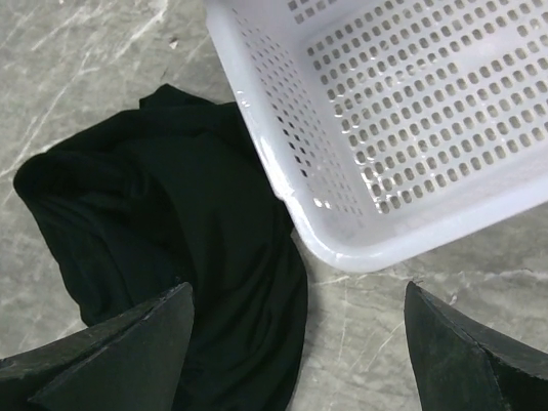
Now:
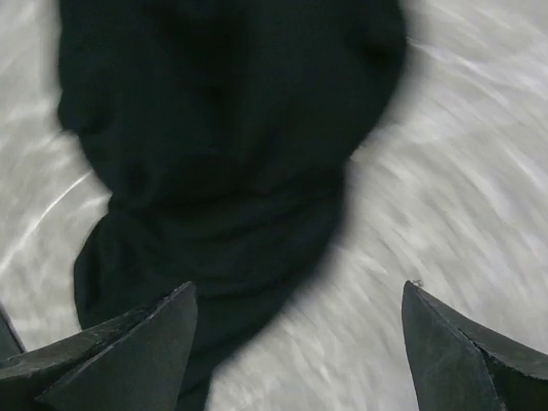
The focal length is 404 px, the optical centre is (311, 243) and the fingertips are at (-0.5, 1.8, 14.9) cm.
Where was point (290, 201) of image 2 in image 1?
[252, 280]
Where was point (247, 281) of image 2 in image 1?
[258, 351]
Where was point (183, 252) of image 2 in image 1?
[205, 360]
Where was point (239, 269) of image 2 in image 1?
[248, 347]
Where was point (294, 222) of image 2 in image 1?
[265, 293]
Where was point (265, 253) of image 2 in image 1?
[259, 325]
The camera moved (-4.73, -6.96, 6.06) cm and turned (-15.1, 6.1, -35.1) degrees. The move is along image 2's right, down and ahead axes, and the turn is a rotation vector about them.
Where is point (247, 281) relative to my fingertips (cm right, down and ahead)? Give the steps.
Match in image 1: (258, 351)
Lens distortion: small
Without the rotation = (258, 351) rotated by (15.1, -6.1, 35.1) degrees = (196, 187)
Parallax in y = 187 - 281 = -94 px
Pixels from centre = 187 - 243 = -56 px
Depth = (focal length * move down - pixels from centre * move ahead) / parallax = (404 * (-6.96) - (-56) * 6.06) / (-94) = (-2811.84 - (-339.36)) / (-94) = -2472.48 / (-94) = 26.3 cm
Right of the camera = (x - centre x) * depth / focal length = (247 - 311) * 26.3 / 404 = -4.2 cm
Down from the camera = (y - centre y) * depth / focal length = (281 - 243) * 26.3 / 404 = 2.5 cm
From the fingertips = (right, down, depth) - fingertips = (-4.2, 2.5, 26.3) - (-0.5, 1.8, 14.9) = (-3.7, 0.7, 11.4) cm
Between the fingers? no
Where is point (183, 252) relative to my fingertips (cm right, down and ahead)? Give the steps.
Match in image 1: (205, 360)
Lens distortion: small
Without the rotation = (205, 360) rotated by (15.1, -6.1, 35.1) degrees = (144, 163)
Parallax in y = 163 - 252 = -89 px
Pixels from centre = 163 - 243 = -80 px
Depth = (focal length * move down - pixels from centre * move ahead) / parallax = (404 * (-6.96) - (-80) * 6.06) / (-89) = (-2811.84 - (-484.8)) / (-89) = -2327.04 / (-89) = 26.1 cm
Right of the camera = (x - centre x) * depth / focal length = (183 - 311) * 26.1 / 404 = -8.3 cm
Down from the camera = (y - centre y) * depth / focal length = (252 - 243) * 26.1 / 404 = 0.6 cm
From the fingertips = (right, down, depth) - fingertips = (-8.3, 0.6, 26.1) - (-0.5, 1.8, 14.9) = (-7.8, -1.2, 11.2) cm
Between the fingers? no
